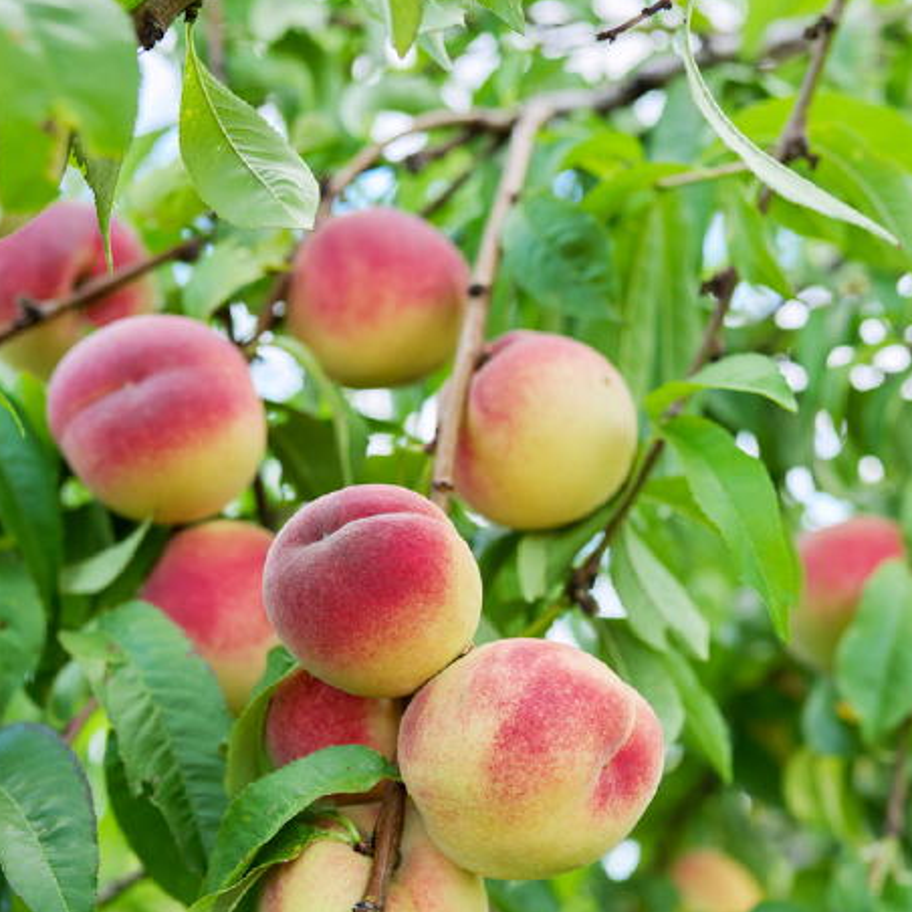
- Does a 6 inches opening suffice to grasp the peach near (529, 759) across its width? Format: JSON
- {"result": true}
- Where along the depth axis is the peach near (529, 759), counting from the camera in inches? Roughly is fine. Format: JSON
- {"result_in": 17}
